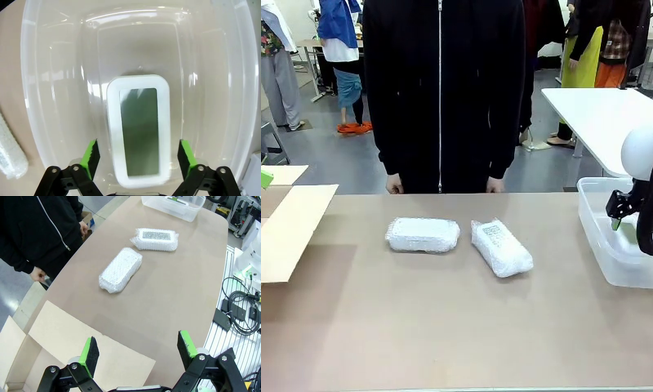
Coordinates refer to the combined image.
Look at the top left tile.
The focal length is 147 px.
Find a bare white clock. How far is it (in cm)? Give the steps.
Position in the image: (139, 131)
Edge pixels: (109, 132), (170, 130)
Apparent span = √((170 - 109)² + (132 - 130)²) = 61 px
True span ≈ 7.0 cm
Distance from the camera = focal length × true span / apparent span = 147 × 7.0 / 61 = 16.9 cm
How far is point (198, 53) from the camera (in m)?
0.19
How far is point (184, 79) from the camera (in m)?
0.20
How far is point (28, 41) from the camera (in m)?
0.10
